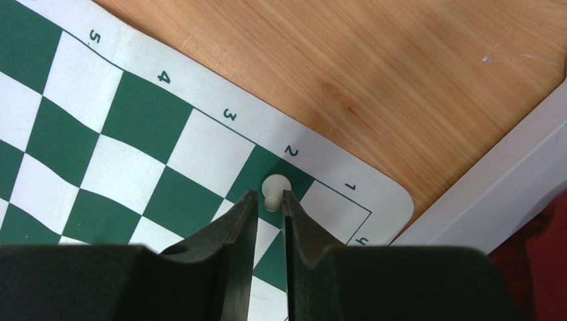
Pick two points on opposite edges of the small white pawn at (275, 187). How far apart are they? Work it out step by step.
Actual size: about 1.8 cm
Edges: (264, 205), (283, 176)
Size in the image = sqrt((283 - 264)^2 + (205 - 176)^2) = 35 px
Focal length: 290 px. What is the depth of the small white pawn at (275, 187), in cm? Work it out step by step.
Distance = focal length * actual size / size in the image = 290 * 1.8 / 35 = 14.9 cm
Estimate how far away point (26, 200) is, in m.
0.17
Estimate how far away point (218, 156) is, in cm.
15.5
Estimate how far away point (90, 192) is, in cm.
16.6
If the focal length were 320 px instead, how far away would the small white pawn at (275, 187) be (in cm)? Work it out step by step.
Distance = focal length * actual size / size in the image = 320 * 1.8 / 35 = 16.5 cm
